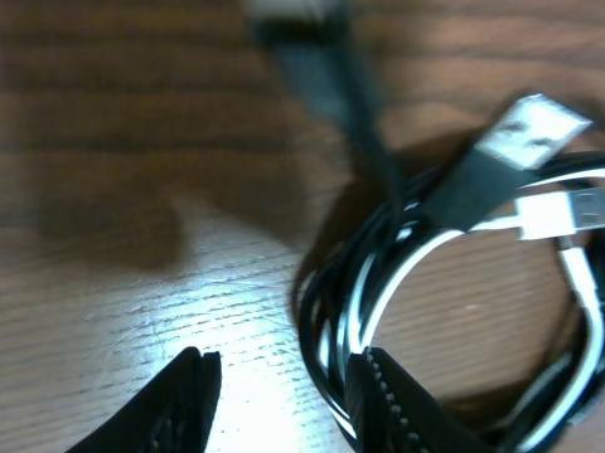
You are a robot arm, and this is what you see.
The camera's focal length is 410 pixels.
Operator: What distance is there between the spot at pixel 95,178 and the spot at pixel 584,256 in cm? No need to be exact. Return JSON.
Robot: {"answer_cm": 16}
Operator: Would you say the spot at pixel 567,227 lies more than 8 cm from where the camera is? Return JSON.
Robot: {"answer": true}
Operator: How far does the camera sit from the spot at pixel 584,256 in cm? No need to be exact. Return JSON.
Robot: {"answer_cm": 15}
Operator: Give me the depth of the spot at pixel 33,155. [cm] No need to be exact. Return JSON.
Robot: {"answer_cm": 10}
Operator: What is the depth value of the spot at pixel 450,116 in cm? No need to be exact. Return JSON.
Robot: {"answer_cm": 13}
